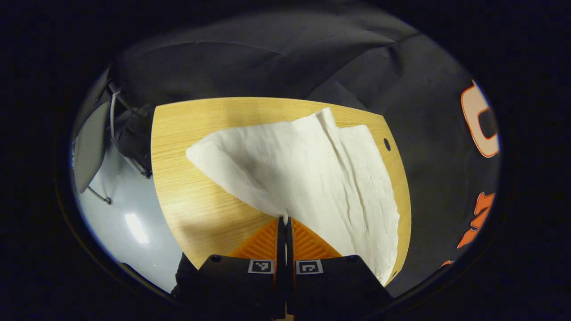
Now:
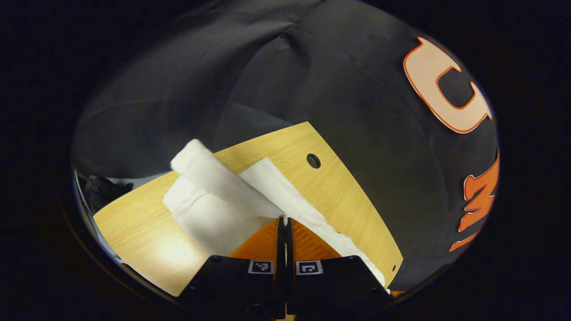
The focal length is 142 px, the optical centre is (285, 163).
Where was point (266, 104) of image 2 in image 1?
[359, 91]
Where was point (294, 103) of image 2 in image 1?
[381, 98]
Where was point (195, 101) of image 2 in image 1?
[302, 66]
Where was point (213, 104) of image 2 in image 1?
[314, 74]
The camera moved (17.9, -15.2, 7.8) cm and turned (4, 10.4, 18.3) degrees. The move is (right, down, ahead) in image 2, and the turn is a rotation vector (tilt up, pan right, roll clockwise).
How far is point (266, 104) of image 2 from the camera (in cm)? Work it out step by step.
Same point in image 1: (359, 91)
Lens distortion: too large to triangulate
Depth by eye ≈ 49.2 cm
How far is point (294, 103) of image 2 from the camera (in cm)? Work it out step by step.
Same point in image 1: (381, 98)
Lens distortion: too large to triangulate
Depth by eye ≈ 45.4 cm
